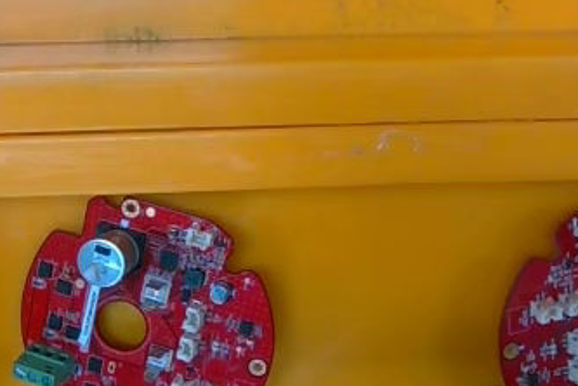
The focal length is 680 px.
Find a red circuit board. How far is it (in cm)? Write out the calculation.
Pixel: (54, 294)
Edge pixels: (25, 283), (271, 363)
Apparent size = √((271 − 25)² + (363 − 283)²) = 259 px
Real size ≈ 9.2 cm
Distance from the camera = focal length × real size ÷ apparent size = 680 × 9.2 ÷ 259 = 24.2 cm
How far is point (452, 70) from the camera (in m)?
0.162
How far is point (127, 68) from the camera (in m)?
0.160
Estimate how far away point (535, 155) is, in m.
0.169
